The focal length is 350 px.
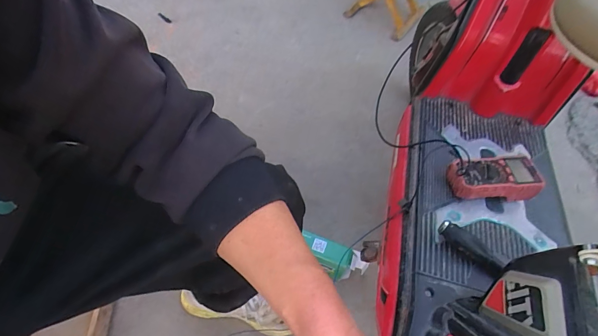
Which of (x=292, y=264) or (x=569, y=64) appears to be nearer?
(x=292, y=264)

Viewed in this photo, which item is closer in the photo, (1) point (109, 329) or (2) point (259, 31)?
(1) point (109, 329)

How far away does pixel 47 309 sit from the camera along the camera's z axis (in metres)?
0.379

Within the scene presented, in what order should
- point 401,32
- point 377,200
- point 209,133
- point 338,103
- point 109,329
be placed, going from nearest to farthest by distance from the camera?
1. point 209,133
2. point 109,329
3. point 377,200
4. point 338,103
5. point 401,32

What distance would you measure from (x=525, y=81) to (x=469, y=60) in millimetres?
108

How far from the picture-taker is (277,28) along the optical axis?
1.328 meters

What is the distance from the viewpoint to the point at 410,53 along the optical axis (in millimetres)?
1234

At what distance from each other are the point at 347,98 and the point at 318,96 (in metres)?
0.101

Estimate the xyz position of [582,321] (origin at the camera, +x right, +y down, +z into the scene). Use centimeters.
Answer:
(23.8, 12.9, 29.2)

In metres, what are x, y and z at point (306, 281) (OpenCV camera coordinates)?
(0.006, 0.083, 0.254)

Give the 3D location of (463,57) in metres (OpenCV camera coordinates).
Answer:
(0.315, -0.211, 0.664)

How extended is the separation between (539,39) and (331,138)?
59.7 cm

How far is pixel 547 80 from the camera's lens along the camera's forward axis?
2.122ft

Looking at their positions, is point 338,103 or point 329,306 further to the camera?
point 338,103

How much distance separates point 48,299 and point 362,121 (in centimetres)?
94.4

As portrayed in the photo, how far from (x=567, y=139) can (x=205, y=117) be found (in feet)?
4.170

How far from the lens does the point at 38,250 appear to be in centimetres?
33.4

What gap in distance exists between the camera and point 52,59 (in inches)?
8.04

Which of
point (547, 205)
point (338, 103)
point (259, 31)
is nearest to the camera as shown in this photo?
point (547, 205)

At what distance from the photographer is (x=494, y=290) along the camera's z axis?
0.397m

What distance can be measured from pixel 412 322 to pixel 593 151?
1049 mm

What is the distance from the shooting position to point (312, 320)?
0.243 meters

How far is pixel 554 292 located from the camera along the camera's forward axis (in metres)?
0.323
